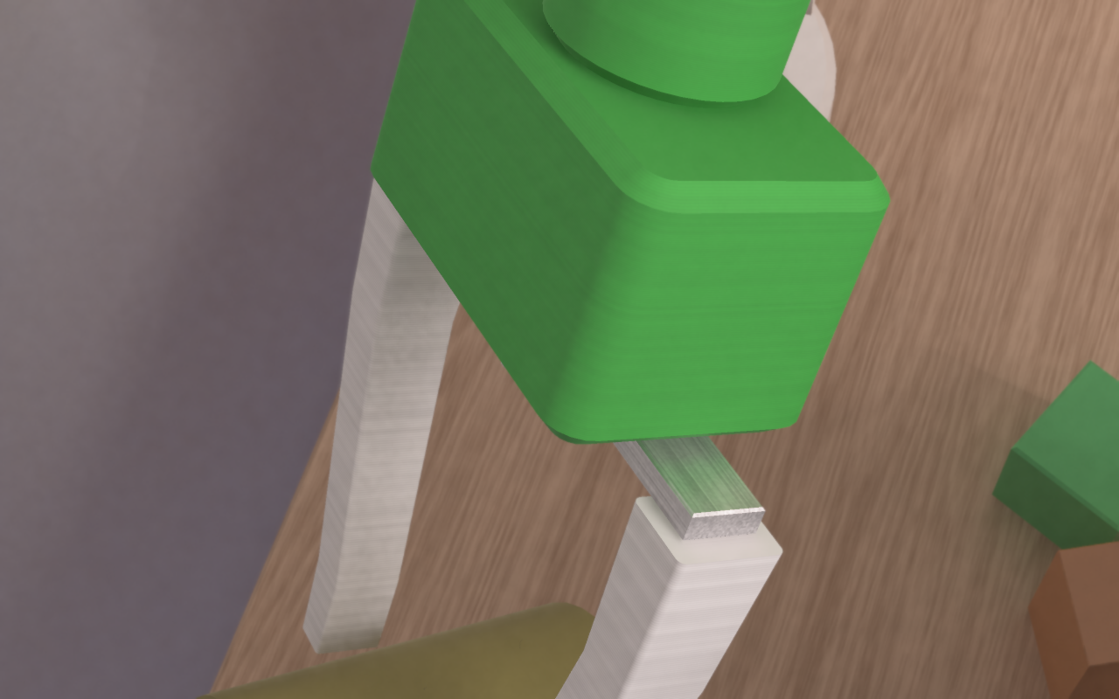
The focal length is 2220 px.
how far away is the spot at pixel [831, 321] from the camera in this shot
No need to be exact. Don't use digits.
thirty-eight centimetres
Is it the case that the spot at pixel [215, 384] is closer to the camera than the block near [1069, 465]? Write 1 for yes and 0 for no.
0
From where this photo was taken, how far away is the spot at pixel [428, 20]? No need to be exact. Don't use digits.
forty centimetres
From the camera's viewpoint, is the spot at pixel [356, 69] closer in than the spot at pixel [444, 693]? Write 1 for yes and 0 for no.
0
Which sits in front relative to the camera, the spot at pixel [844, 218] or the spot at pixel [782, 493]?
the spot at pixel [844, 218]
